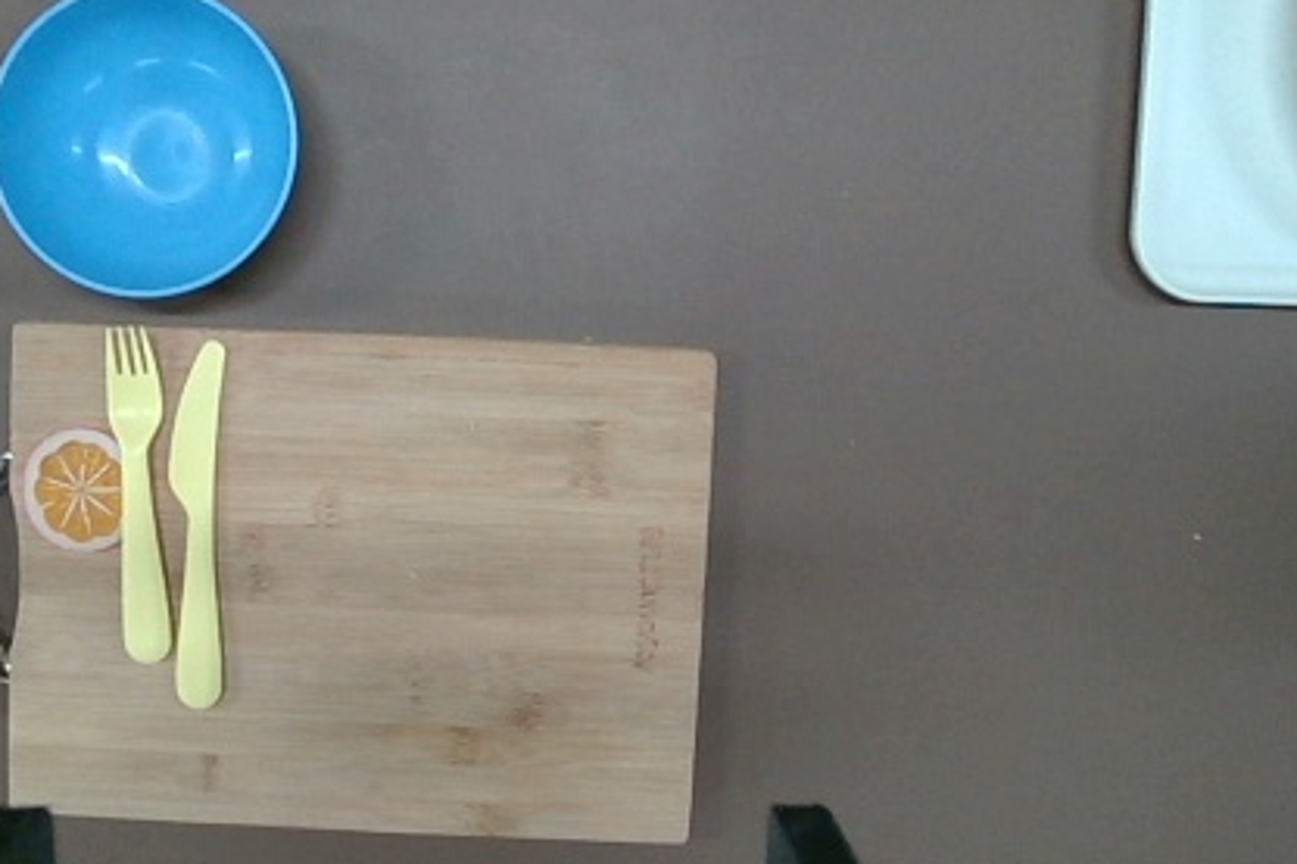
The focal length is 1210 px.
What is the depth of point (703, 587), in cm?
57.2
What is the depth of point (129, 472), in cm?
56.2
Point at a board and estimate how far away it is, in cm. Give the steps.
Position in the image: (356, 581)
Endpoints: (18, 564), (703, 601)
Apparent size = √((703 - 18)² + (601 - 564)²) = 686 px
Real size ≈ 32.4 cm
Depth = focal length × real size / apparent size = 1210 × 32.4 / 686 = 57.1 cm
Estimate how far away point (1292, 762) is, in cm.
58.1
